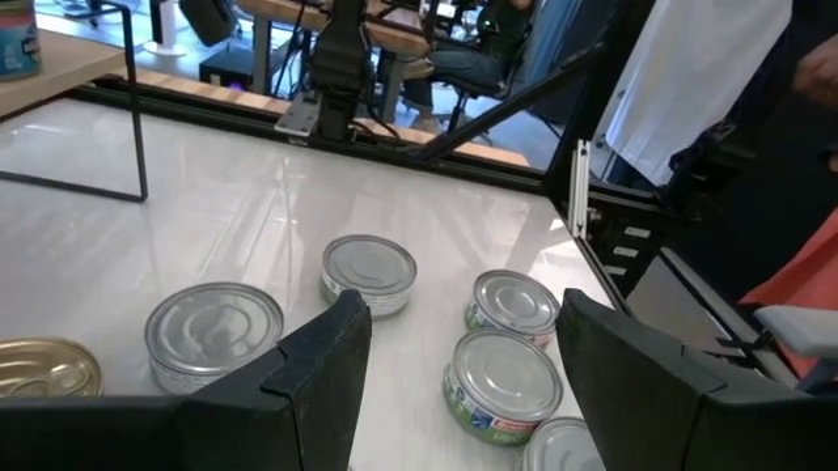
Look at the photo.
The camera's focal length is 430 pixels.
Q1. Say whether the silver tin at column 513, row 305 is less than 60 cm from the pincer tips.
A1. yes

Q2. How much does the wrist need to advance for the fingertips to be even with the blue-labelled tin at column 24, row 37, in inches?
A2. 7.4 in

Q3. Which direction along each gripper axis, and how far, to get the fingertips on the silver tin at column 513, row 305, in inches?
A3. right by 2.8 in, down by 5.2 in, forward by 9.6 in

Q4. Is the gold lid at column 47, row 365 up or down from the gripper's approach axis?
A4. down

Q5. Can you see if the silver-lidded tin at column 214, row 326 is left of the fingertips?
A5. yes

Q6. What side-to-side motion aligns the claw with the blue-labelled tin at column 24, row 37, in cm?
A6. left by 25.7 cm

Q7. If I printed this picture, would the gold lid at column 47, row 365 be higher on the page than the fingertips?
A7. no

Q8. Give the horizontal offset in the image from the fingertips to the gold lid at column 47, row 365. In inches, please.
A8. left by 8.4 in

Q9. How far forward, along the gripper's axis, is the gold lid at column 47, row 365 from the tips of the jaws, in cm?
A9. 9.2 cm

